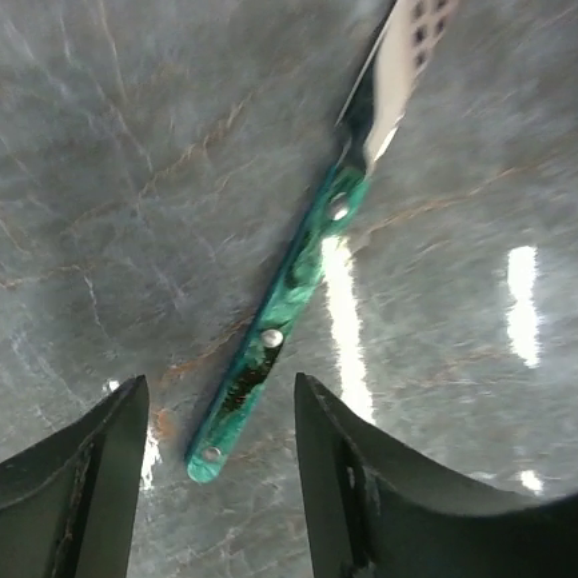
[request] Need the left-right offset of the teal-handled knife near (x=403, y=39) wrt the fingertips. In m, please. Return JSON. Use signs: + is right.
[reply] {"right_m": 0.052}
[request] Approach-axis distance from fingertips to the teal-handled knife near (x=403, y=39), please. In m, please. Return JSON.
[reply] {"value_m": 0.073}
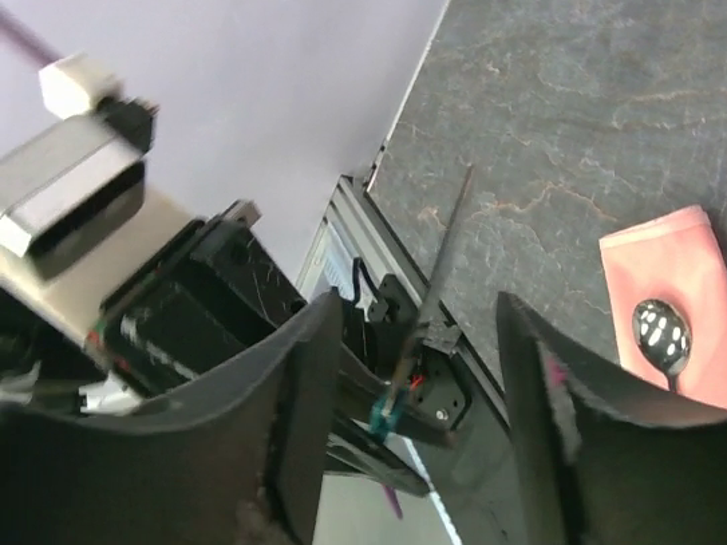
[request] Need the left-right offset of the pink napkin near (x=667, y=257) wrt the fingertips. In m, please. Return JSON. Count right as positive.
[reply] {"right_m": 0.161}
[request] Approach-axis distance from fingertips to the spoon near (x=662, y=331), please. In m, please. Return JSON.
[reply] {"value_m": 0.085}
